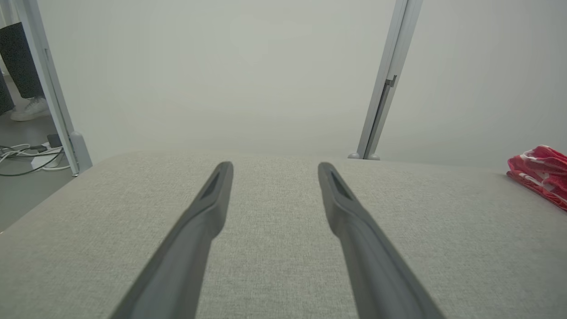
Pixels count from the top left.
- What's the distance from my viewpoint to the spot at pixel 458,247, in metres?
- Maybe 0.261 m.
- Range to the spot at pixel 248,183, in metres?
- It's 0.350 m away.
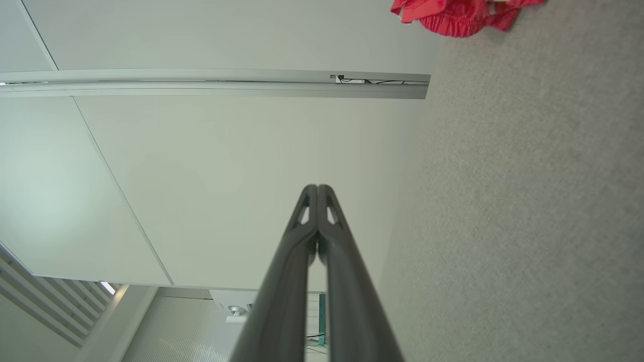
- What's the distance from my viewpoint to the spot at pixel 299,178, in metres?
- Maybe 0.821 m.
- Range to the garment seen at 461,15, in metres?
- It's 0.180 m away.
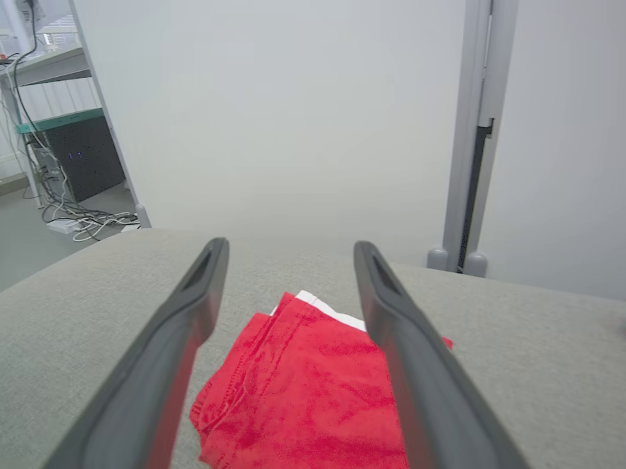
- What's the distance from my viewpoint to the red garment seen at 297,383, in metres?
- Maybe 0.219 m.
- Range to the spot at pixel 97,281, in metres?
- It's 0.436 m away.
